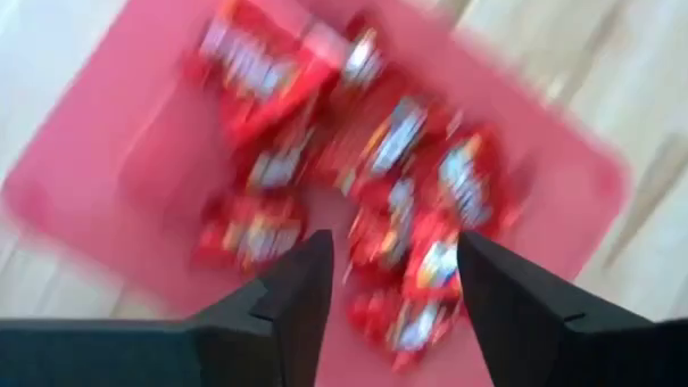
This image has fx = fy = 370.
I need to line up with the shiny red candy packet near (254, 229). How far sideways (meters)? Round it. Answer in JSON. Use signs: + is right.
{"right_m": -0.07}
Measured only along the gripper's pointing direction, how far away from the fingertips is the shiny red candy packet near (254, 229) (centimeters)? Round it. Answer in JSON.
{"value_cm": 9}
